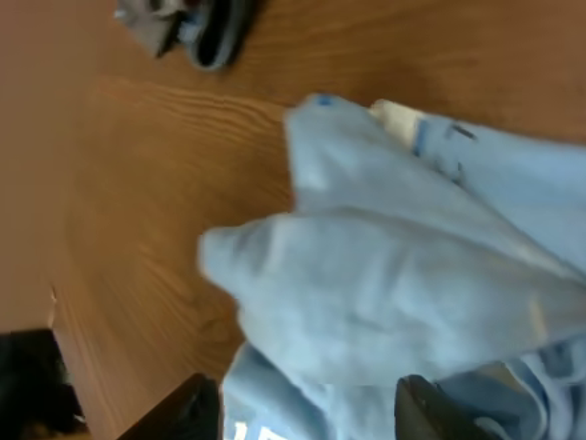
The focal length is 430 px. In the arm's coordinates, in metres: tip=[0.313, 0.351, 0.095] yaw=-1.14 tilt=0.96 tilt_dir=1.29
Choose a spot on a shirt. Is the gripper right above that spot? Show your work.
Shirt: at (416, 268)
Going straight down, the gripper lands at: (466, 363)
Gap right in the picture ≈ 0.001 m
Gap up in the picture ≈ 0.030 m
Picture right, in the arm's axes = (cos(yaw), sin(yaw)) = (cos(-1.14), sin(-1.14)) = (0.418, -0.909)
Picture up, in the arm's axes = (-sin(yaw), cos(yaw)) = (0.909, 0.418)
Move = gap right * picture right + gap up * picture up = 0.001 * (0.418, -0.909) + 0.030 * (0.909, 0.418) = (0.028, 0.012) m
Target = tip + move = (0.313, 0.351) + (0.028, 0.012) = (0.341, 0.363) m
Length of the move = sqrt(0.028^2 + 0.012^2) = 0.030 m
Lined up (within 0.02 m)? 0.030 >= 0.02, so no
